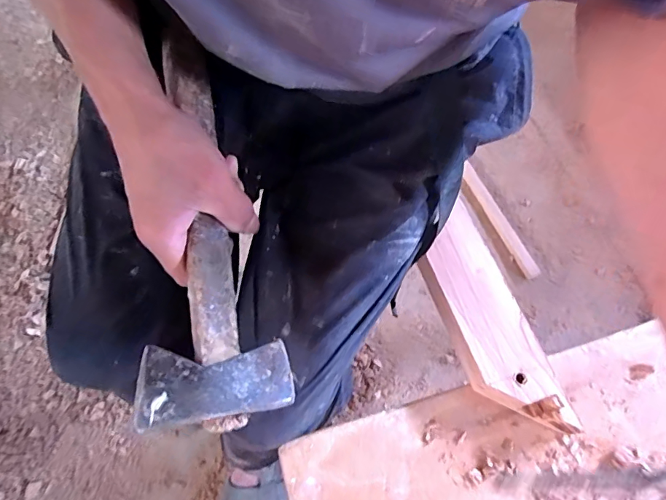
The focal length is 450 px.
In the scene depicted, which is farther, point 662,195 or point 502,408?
point 502,408

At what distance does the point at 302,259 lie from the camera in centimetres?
37.2

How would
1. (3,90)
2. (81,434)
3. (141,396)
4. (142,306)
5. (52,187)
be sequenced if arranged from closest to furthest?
(141,396) → (142,306) → (81,434) → (52,187) → (3,90)

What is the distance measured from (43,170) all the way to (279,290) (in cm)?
101.0

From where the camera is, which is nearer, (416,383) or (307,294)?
(307,294)

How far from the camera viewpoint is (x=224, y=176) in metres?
0.304

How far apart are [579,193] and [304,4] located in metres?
1.038

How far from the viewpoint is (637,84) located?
264mm

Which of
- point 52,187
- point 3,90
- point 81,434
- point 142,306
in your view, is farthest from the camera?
point 3,90

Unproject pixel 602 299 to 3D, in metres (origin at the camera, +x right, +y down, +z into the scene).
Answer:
(0.579, 0.106, 0.961)

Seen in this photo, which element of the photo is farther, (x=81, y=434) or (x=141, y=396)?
(x=81, y=434)

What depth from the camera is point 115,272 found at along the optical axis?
14.94 inches

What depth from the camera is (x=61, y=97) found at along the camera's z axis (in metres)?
1.276

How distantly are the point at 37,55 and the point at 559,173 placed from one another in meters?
1.544

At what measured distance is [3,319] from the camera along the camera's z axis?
937 mm

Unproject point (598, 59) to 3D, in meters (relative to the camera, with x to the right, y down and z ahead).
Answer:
(0.170, -0.122, 0.286)

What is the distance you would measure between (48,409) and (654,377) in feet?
3.171

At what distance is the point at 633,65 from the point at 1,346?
3.676 feet

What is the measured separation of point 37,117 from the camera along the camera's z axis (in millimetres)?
1200

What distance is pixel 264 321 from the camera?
1.218 ft

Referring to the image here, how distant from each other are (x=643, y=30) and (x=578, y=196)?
922 millimetres

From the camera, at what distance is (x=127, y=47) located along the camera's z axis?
29.3 centimetres

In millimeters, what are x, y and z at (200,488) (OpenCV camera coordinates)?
(-239, 428, 803)
